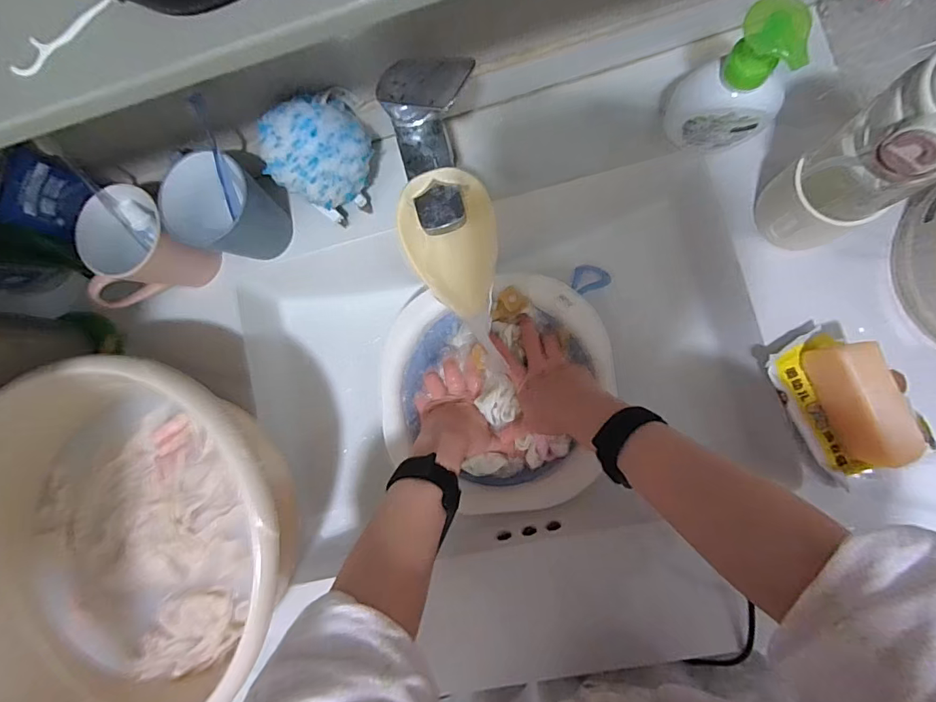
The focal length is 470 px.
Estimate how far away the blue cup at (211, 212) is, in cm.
48.4
